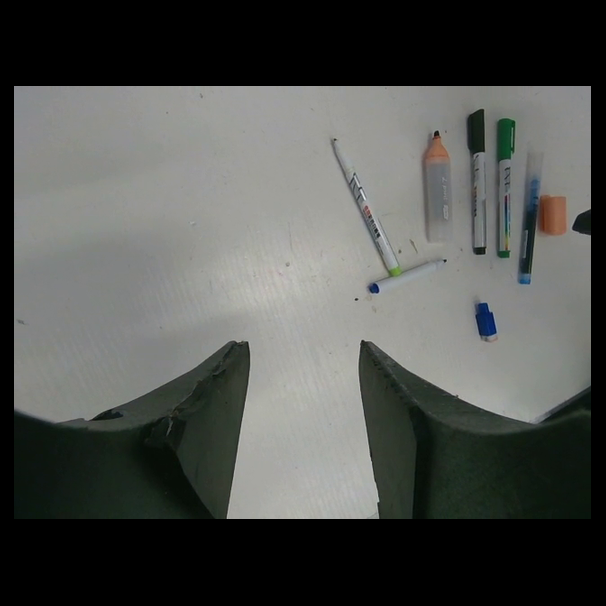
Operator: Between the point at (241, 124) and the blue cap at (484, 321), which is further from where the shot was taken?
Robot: My answer is the blue cap at (484, 321).
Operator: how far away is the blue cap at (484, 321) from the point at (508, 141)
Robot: That's roughly 0.183m.
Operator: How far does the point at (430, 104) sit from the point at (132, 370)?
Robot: Best guess: 0.354m.
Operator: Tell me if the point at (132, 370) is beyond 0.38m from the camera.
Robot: No.
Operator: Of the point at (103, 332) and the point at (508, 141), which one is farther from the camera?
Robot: My answer is the point at (508, 141).
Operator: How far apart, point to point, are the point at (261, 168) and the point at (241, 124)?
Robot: Estimated: 0.037m.
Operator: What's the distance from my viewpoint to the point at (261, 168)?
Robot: 0.286m.
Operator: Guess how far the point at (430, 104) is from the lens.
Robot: 0.334m or so.
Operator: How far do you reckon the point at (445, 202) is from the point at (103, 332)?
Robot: It comes to 0.311m.
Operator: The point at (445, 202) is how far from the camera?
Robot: 0.329m from the camera.
